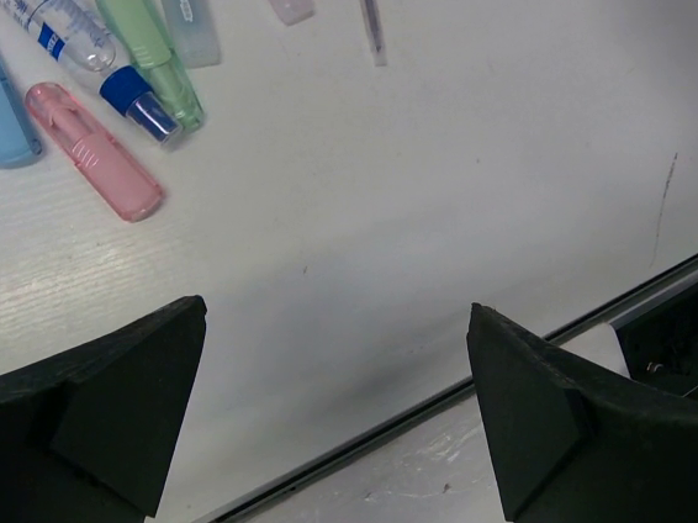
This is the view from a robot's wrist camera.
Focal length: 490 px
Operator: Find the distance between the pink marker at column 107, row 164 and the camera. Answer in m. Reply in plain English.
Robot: I'd say 0.255 m.
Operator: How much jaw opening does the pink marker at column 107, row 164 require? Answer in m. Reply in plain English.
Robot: 0.024 m or so.
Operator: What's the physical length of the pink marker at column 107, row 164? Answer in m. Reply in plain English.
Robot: That's around 0.087 m.
